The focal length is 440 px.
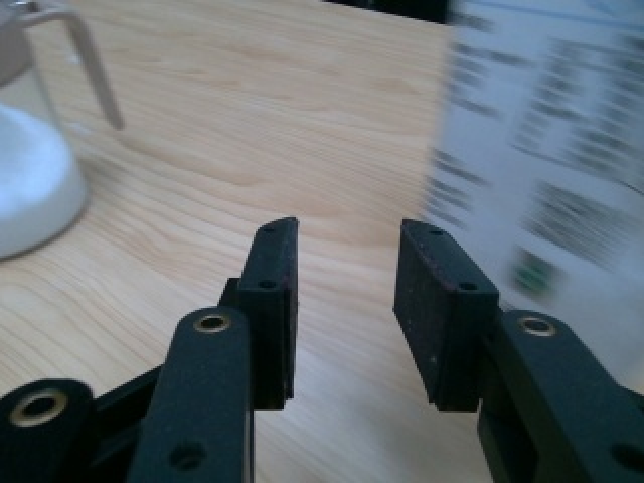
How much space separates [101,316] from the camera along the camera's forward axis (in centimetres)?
17.8

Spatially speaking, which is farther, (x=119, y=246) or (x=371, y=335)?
(x=119, y=246)

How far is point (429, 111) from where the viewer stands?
316 millimetres

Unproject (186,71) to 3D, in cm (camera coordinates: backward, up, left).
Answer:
(-35.7, 14.0, 11.2)

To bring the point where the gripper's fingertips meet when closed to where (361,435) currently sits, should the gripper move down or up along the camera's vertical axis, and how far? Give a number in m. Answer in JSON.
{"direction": "down", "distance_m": 0.059}

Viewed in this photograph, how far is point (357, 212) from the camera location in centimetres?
23.1

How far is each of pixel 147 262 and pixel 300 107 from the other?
0.558 ft

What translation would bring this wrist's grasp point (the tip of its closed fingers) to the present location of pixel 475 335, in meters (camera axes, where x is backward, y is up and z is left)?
(0.036, -0.010, -0.020)

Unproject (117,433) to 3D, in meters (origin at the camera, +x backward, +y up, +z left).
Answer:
(-0.062, -0.027, 0.029)

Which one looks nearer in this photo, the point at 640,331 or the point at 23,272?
the point at 640,331

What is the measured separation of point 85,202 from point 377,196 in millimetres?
156

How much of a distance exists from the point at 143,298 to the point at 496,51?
15.9cm

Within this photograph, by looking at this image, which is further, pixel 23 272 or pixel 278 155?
pixel 278 155

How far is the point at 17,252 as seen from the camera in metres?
0.197

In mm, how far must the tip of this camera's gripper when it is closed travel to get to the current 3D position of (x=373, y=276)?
89

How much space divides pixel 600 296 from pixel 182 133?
0.832ft

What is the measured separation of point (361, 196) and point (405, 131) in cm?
7.9

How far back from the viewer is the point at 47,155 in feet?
0.603

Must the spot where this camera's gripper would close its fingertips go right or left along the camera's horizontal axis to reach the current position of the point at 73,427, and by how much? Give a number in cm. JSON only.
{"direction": "left", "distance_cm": 3.7}

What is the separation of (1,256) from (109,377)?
0.288ft

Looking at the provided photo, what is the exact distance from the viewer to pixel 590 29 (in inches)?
3.87

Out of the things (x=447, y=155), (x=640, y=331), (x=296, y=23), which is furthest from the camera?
(x=296, y=23)

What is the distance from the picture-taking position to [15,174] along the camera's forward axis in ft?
0.567

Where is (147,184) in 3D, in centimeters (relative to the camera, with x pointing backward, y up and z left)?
(-24.4, 3.2, 9.8)

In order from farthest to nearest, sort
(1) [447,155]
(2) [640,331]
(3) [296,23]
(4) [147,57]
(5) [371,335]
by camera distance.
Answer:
(3) [296,23] → (4) [147,57] → (5) [371,335] → (1) [447,155] → (2) [640,331]

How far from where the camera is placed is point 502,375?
0.069 meters

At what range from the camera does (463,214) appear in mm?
131
